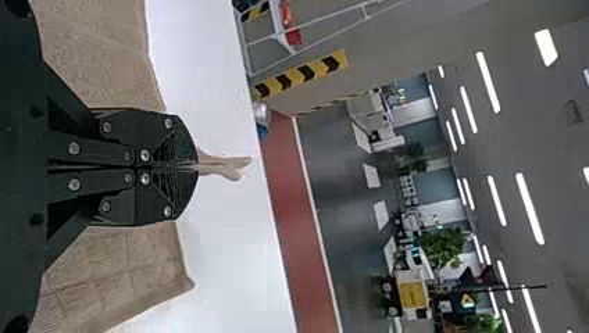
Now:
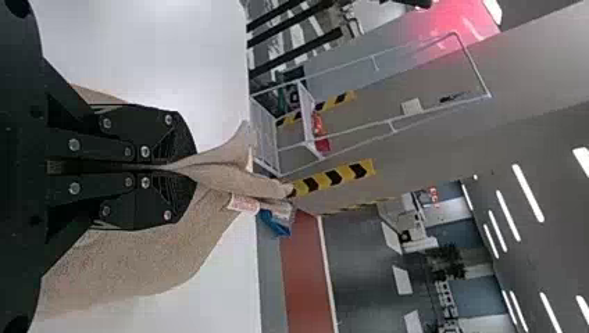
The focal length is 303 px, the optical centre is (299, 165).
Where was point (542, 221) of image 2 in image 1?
[498, 111]
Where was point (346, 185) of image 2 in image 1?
[319, 80]
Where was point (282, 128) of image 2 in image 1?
[248, 22]
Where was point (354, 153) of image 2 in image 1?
[326, 46]
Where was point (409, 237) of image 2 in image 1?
[378, 137]
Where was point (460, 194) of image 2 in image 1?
[427, 95]
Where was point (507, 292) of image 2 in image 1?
[461, 179]
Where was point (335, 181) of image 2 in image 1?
[308, 76]
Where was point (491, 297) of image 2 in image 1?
[446, 185]
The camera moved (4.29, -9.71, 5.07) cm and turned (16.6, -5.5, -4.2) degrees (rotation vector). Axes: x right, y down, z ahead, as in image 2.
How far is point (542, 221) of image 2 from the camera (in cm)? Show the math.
Match in image 1: (498, 111)
Lens distortion: small
Without the rotation = (498, 111) rotated by (-16.6, 5.5, 4.2) degrees = (542, 216)
Parallax in y = 216 - 221 = -5 px, too small to triangulate
Estimated depth ~ 494.1 cm
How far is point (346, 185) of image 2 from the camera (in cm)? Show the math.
Match in image 1: (319, 80)
Lens distortion: small
Without the rotation = (319, 80) rotated by (-16.6, 5.5, 4.2) degrees = (350, 172)
Parallax in y = 172 - 185 = -13 px
Pixels from centre = 172 - 165 = 7 px
Depth = (focal length * move down - pixels from centre * move ahead) / parallax = (303 * (-9.71) - 7 * 5.07) / (-13) = (-2942.13 - 35.49) / (-13) = -2977.62 / (-13) = 229.0 cm
